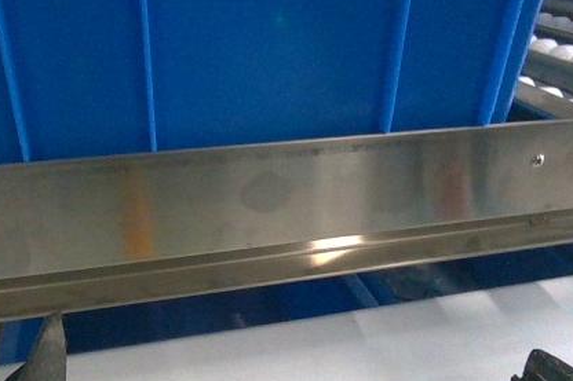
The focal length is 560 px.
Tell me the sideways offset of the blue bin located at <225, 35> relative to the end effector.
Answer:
Left 12 mm.
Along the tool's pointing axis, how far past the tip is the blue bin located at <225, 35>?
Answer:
~222 mm.
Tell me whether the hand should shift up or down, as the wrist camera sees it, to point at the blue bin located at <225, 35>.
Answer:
Up.
